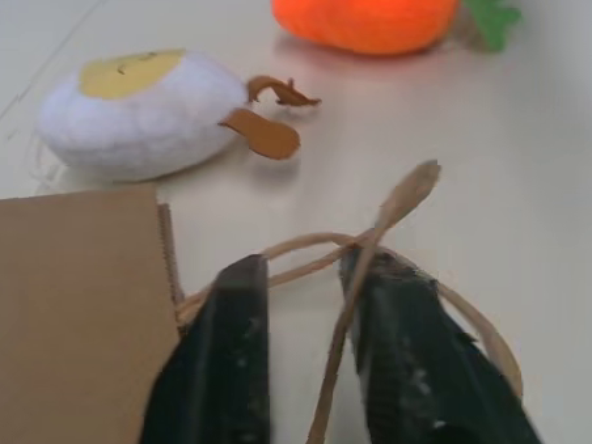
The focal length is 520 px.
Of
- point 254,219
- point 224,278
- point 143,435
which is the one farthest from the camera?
point 254,219

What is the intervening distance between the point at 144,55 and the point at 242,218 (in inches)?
3.34

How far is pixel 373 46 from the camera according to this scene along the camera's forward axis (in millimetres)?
250

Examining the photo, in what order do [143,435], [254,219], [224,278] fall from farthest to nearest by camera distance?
[254,219]
[224,278]
[143,435]

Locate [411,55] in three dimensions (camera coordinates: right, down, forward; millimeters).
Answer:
(55, -80, 253)

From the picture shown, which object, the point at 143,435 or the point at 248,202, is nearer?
the point at 143,435

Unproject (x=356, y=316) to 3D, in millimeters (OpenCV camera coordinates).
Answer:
(10, 15, 84)

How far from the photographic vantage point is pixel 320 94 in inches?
9.73

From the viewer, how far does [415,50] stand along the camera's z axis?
10.02 inches

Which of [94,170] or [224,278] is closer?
[224,278]

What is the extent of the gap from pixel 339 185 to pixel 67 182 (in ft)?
0.428

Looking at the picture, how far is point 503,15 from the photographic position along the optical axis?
9.83 inches

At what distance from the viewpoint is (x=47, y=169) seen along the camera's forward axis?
9.97 inches

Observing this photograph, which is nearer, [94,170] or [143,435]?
[143,435]

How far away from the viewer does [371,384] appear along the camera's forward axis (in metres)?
0.078

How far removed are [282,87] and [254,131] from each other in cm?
3.5

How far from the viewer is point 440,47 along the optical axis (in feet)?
0.824

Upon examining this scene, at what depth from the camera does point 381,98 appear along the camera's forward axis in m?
0.235

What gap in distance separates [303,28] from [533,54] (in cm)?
10.8

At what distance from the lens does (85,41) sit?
1.175ft

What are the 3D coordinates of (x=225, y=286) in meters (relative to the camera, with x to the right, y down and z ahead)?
(-0.011, 0.010, 0.082)
